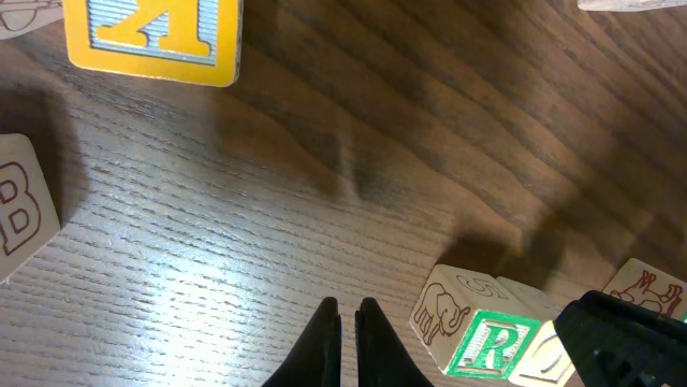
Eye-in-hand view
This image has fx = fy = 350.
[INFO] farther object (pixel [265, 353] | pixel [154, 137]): pixel [265, 353]
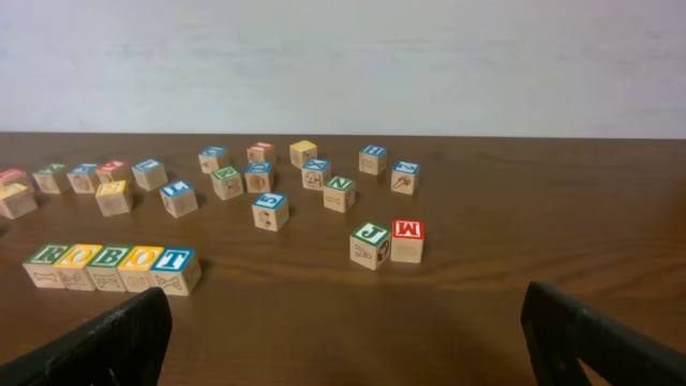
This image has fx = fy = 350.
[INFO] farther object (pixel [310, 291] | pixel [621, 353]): pixel [310, 291]
